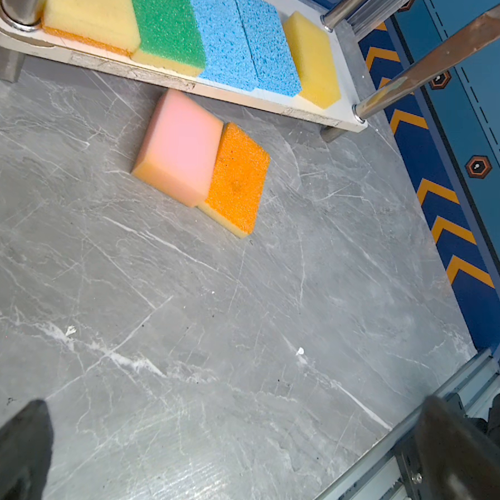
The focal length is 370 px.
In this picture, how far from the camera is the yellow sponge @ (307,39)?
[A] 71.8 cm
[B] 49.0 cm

[B] 49.0 cm

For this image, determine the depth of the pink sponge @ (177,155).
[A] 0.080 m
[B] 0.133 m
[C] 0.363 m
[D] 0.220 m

[C] 0.363 m

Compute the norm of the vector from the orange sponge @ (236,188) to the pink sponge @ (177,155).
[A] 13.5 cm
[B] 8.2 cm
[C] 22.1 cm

[B] 8.2 cm

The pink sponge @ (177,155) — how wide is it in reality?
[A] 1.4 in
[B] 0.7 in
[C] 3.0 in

[C] 3.0 in

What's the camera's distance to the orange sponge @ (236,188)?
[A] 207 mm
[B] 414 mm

[B] 414 mm

